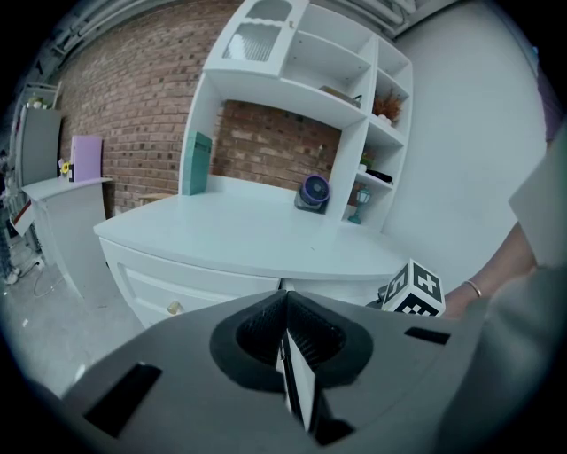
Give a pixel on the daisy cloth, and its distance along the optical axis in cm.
not in view
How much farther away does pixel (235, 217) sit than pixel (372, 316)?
30.9cm
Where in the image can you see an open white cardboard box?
not in the image
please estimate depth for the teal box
44.4cm
